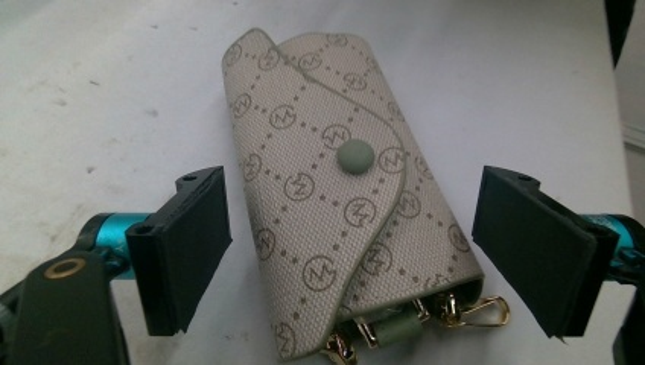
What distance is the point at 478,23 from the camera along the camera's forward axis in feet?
0.574

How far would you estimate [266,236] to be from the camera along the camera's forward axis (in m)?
0.089

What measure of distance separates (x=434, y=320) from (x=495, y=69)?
0.123 metres

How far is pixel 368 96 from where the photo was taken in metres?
0.109

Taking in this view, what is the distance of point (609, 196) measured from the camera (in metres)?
0.128

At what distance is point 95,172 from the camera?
121 millimetres

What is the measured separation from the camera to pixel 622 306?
0.346ft

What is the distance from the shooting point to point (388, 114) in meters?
0.106

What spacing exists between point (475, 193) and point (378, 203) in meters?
0.059

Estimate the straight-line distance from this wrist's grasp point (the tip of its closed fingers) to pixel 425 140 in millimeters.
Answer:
47

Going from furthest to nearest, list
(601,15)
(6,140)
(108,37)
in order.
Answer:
(601,15) → (108,37) → (6,140)

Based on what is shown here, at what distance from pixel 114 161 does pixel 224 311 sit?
0.071 meters

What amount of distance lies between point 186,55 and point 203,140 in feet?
0.165

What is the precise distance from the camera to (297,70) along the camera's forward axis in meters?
0.107

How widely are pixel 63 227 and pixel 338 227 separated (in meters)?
0.095

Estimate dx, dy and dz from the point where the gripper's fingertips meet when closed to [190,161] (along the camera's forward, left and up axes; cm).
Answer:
(1.2, 6.0, 1.5)

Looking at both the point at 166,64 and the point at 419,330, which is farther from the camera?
the point at 166,64

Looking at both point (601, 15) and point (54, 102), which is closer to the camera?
point (54, 102)

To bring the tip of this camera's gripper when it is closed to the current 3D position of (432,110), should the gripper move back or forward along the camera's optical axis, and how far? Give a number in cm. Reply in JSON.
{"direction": "forward", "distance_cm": 3.1}

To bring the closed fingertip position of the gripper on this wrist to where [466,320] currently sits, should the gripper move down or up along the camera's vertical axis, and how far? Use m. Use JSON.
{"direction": "down", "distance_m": 0.035}

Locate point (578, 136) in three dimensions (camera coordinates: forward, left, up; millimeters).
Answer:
(142, -111, 20)

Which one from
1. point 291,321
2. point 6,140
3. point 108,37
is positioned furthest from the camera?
point 108,37

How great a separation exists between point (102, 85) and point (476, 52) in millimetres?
175

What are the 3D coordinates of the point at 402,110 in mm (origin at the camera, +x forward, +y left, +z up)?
(143, -35, 31)

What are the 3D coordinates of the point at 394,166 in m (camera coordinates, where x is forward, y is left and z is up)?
(0.091, -0.020, 0.004)

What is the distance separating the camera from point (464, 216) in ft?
0.395

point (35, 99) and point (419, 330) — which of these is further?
point (35, 99)
